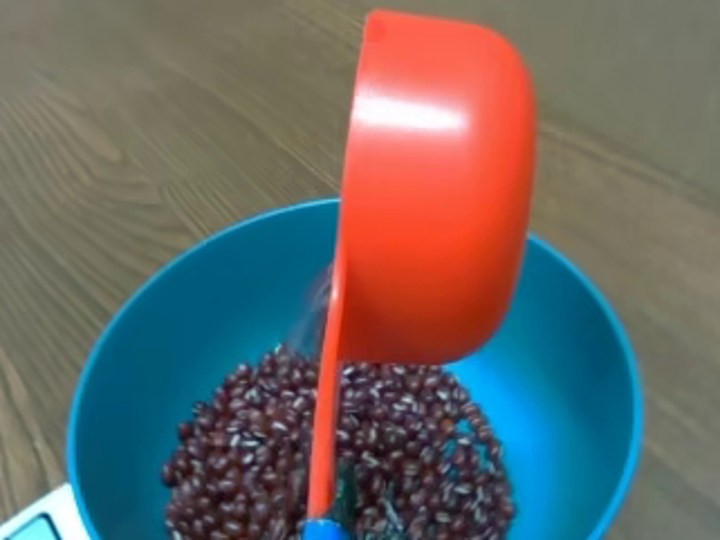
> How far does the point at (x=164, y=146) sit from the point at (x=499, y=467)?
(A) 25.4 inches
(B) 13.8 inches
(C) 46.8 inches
B
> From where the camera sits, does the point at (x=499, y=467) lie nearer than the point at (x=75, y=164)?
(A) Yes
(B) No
A
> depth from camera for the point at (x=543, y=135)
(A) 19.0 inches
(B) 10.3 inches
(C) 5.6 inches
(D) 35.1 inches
A
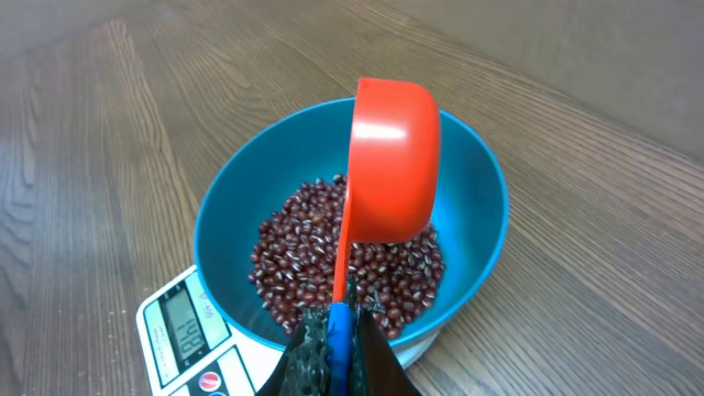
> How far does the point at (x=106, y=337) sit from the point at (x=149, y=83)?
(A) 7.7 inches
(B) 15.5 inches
B
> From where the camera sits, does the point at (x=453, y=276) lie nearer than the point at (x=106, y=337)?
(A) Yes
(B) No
A
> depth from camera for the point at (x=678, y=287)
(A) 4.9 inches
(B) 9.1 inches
B
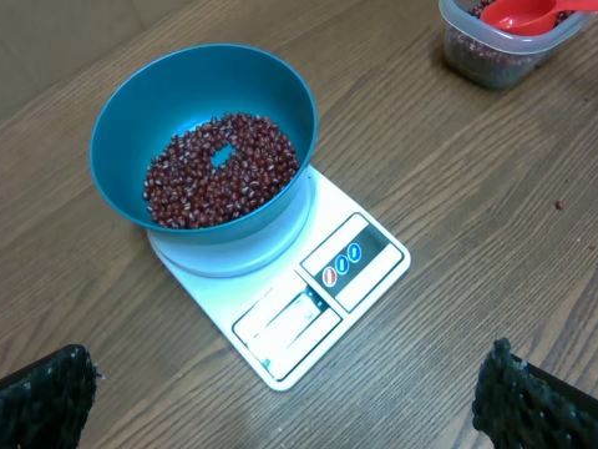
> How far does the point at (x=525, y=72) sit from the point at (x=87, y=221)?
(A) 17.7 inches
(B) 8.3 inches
A
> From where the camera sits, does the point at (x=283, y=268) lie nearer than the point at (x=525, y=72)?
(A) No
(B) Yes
B
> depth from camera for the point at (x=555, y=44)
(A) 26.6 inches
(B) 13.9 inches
B
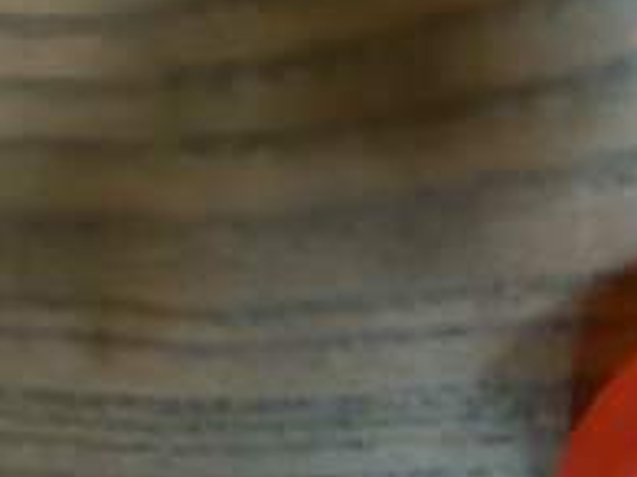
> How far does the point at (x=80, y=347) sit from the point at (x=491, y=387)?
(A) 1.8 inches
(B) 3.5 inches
A
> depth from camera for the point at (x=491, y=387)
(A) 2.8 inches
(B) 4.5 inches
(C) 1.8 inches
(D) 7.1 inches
B
